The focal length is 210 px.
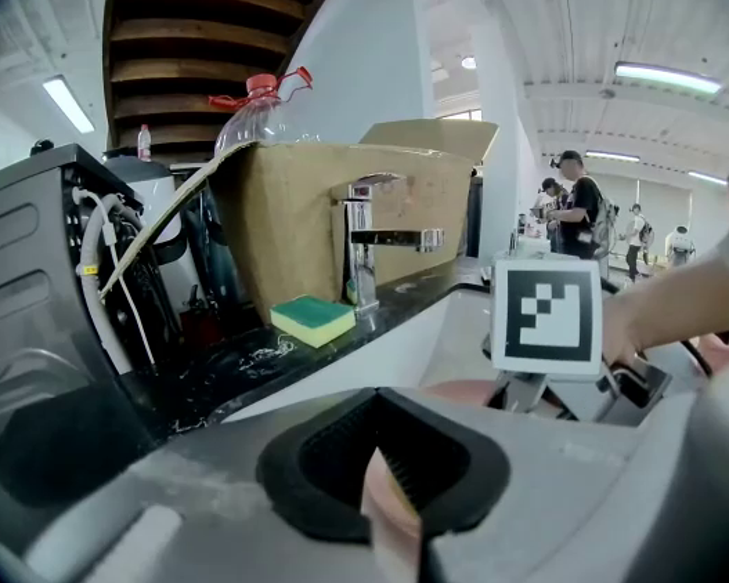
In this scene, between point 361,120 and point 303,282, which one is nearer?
point 303,282

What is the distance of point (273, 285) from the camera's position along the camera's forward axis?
0.316 m

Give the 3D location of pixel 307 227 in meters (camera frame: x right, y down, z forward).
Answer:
(-0.076, -0.085, 0.264)

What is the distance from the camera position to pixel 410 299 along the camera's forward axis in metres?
0.333

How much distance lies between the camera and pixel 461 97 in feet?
10.114

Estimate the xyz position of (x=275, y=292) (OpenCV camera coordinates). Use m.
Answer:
(-0.142, 0.002, 0.321)

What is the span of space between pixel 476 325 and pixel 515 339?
0.938 ft

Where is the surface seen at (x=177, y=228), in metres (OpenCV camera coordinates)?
(-0.917, -0.297, 0.800)

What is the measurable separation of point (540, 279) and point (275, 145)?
0.925 feet

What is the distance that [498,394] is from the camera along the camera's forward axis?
0.514 ft

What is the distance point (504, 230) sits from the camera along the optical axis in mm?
1226

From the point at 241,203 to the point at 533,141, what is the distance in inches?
175.60

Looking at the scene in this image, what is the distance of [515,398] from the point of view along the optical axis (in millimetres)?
115

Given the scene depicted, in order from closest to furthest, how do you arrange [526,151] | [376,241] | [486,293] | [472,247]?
1. [376,241]
2. [486,293]
3. [472,247]
4. [526,151]

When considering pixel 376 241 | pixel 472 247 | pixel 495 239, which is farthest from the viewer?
pixel 472 247

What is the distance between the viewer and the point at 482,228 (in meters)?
1.341

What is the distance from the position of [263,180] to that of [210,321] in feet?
2.109

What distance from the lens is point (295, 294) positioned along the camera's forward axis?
30.5 cm

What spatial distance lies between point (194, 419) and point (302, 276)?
211 millimetres

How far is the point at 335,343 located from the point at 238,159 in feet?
0.871

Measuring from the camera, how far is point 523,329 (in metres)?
0.099

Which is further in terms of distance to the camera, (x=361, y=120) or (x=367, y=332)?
(x=361, y=120)

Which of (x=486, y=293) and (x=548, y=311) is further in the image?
(x=486, y=293)
